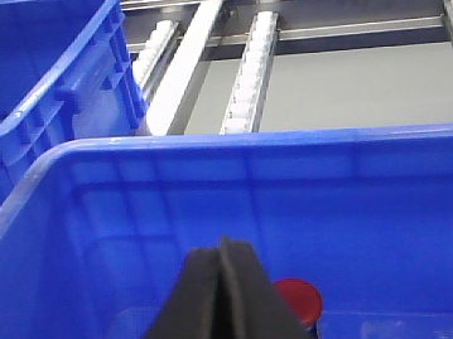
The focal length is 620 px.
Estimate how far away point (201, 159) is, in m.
0.396
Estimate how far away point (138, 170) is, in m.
0.411
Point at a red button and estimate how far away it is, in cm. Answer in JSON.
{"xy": [303, 298], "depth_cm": 37.8}
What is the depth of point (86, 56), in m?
0.578
